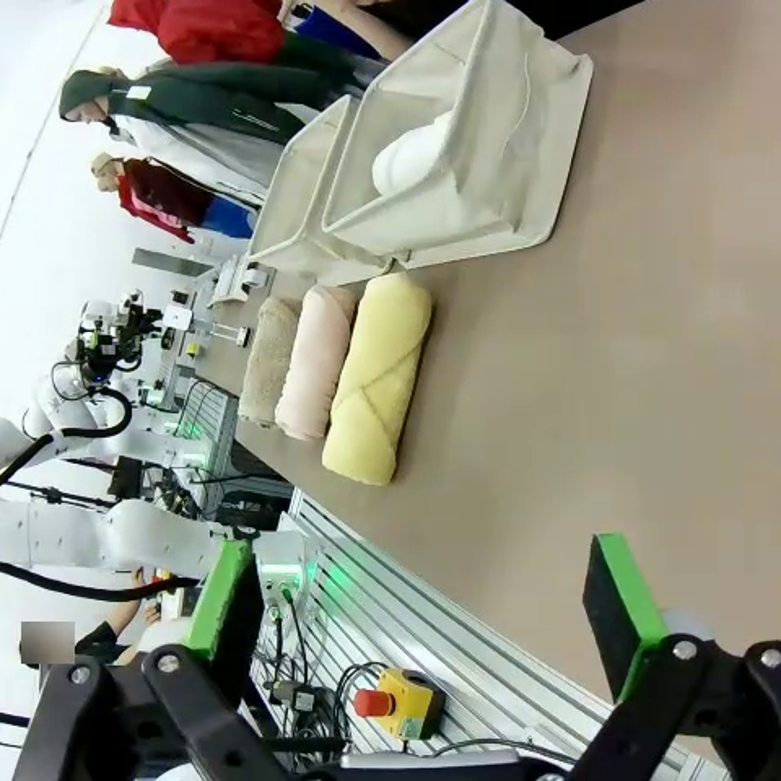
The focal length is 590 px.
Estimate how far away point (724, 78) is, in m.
0.373
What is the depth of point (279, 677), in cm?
105.1
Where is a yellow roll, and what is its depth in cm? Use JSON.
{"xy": [375, 378], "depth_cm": 60.6}
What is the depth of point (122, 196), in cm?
330.9
